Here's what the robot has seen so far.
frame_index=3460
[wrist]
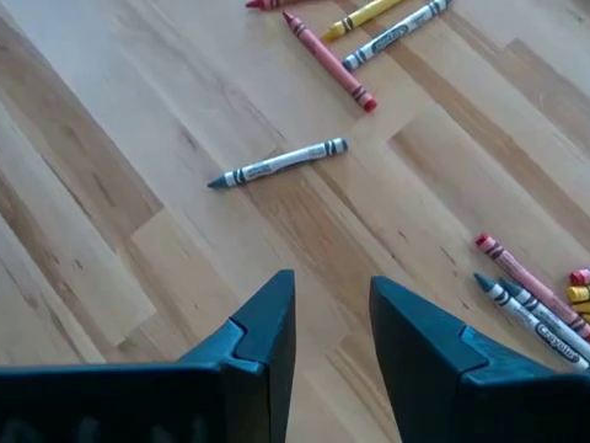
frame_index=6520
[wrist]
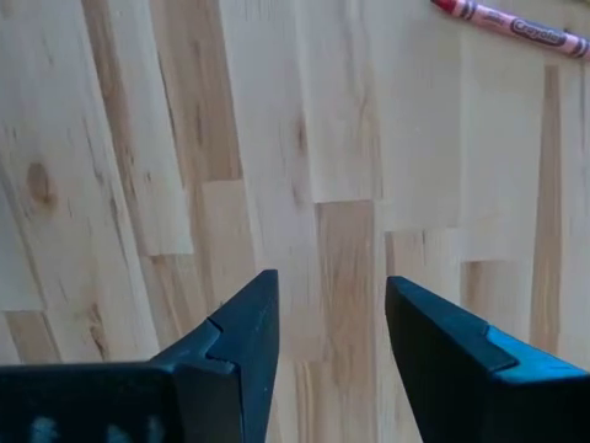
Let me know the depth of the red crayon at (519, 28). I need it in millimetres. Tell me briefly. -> 210 millimeters from the camera.
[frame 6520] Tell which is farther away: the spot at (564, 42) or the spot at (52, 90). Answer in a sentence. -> That's the spot at (52, 90).
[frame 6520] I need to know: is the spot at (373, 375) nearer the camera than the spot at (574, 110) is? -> no
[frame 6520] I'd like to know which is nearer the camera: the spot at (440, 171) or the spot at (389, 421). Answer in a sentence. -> That would be the spot at (440, 171).
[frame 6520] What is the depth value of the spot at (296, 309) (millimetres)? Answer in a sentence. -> Its depth is about 282 millimeters.
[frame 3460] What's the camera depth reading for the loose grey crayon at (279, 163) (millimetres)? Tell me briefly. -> Roughly 253 millimeters.
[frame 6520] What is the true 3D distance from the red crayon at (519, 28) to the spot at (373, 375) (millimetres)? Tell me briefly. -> Best guess: 236 millimeters.
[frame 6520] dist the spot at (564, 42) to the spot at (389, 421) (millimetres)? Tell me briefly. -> Approximately 269 millimeters.
